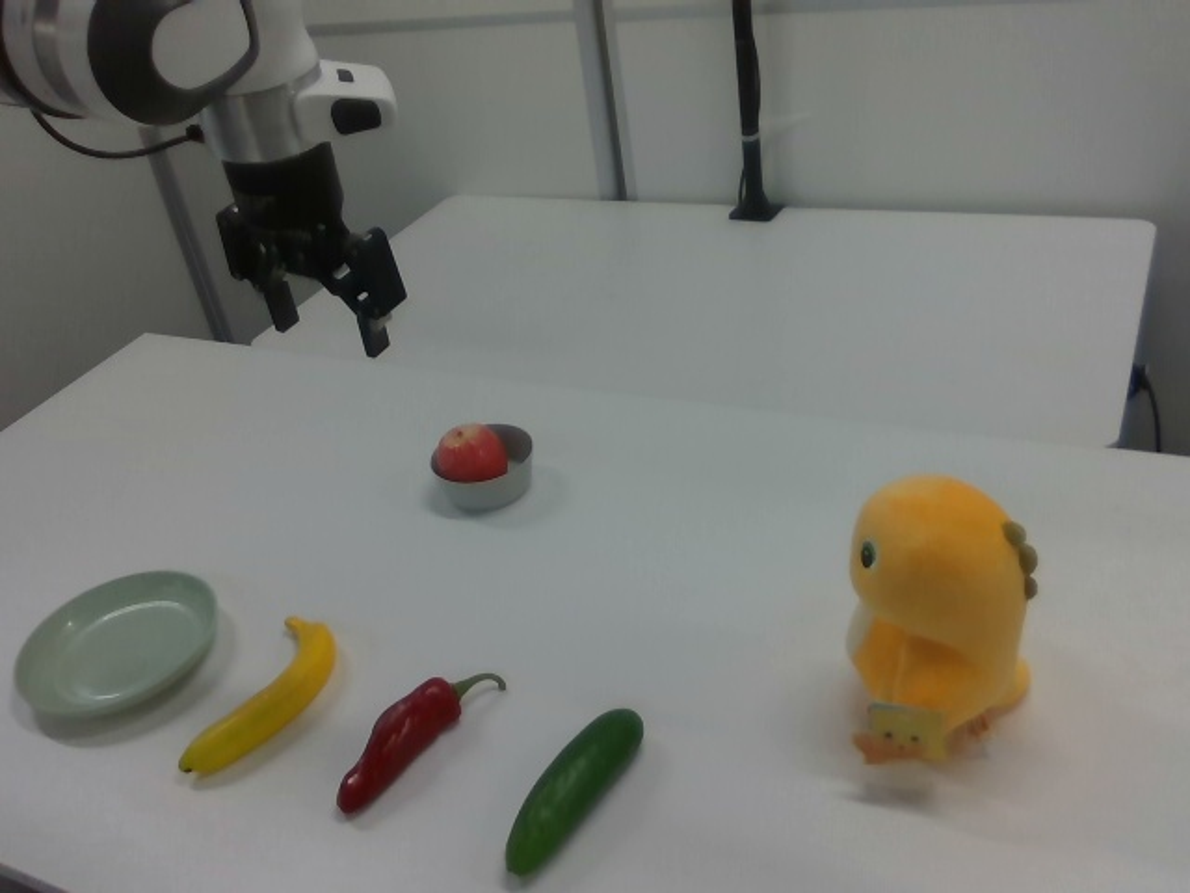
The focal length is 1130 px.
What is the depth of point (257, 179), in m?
0.76
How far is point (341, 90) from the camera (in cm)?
74.8
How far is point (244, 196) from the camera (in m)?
0.78
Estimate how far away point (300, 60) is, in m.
0.73
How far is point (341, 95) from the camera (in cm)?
74.8
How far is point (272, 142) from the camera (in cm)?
74.2
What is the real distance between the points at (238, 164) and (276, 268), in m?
0.09
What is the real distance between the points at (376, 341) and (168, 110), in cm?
24.7
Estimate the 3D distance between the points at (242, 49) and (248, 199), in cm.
12.8
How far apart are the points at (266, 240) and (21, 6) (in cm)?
24.0
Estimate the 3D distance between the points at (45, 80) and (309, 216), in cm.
19.0
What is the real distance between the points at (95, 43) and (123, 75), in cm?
2.0
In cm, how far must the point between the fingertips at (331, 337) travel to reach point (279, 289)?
5.5
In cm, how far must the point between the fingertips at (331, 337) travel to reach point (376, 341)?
5.6
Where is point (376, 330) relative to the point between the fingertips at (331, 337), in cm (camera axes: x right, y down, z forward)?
4.4, -0.1, -4.4
